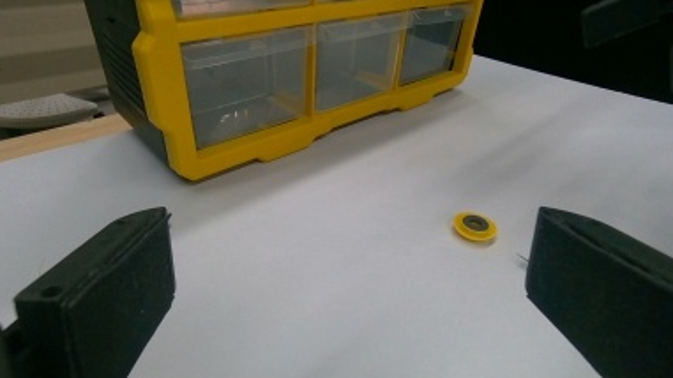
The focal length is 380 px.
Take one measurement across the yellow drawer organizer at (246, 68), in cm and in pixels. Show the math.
Real size: about 39.4 cm
Opposite edges: (108, 83), (458, 83)
Size in pixels = 458 - 108 = 350 px
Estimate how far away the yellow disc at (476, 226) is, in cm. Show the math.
Real size: about 2.8 cm
Opposite edges: (454, 226), (495, 226)
Size in pixels = 495 - 454 = 41 px
Depth = focal length * real size / size in pixels = 380 * 2.8 / 41 = 26.0 cm
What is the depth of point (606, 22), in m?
0.250
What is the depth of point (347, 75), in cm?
37.2
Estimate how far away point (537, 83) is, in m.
0.525
